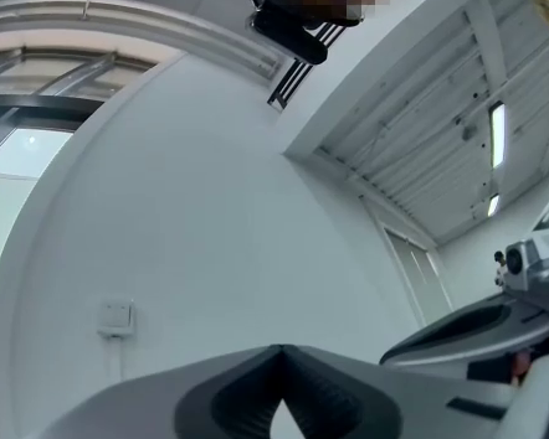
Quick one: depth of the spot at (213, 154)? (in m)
I'd estimate 0.948 metres.
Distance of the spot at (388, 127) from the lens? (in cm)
I'd estimate 158.5 centimetres.
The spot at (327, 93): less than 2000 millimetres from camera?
Yes
